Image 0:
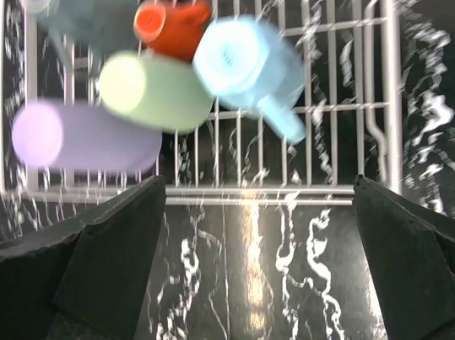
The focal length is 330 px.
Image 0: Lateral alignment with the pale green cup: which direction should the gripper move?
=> left
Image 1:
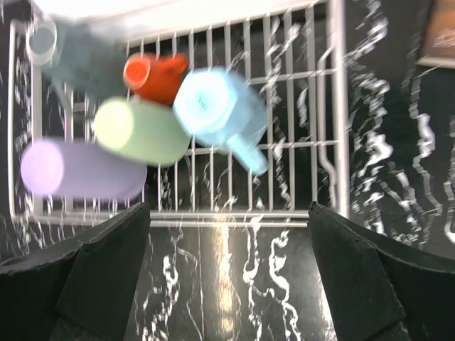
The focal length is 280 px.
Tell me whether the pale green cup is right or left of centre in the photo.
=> left
